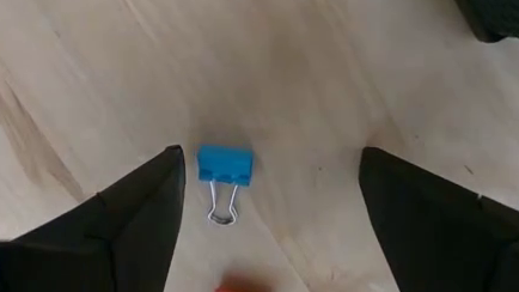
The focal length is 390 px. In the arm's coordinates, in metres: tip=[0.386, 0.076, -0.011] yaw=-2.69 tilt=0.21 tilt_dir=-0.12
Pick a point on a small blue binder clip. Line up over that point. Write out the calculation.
Small blue binder clip: at (226, 163)
Going straight down, the gripper lands at: (272, 159)
Gap right in the image ~ -0.013 m
Gap up in the image ~ 0.000 m
Image right, in the arm's axes = (cos(yaw), sin(yaw)) = (cos(-2.69), sin(-2.69)) = (-0.900, -0.436)
Image up, in the arm's axes = (-sin(yaw), cos(yaw)) = (0.436, -0.900)
Move = gap right * image right + gap up * image up = -0.013 * (-0.900, -0.436) + 0.000 * (0.436, -0.900) = (0.012, 0.006) m
New position = tip + move = (0.386, 0.076) + (0.012, 0.006) = (0.398, 0.082) m
Length of the move = sqrt(0.012**2 + 0.006**2) = 0.013 m
Lined up before the move (within 0.02 m)? 0.013 < 0.02, so yes
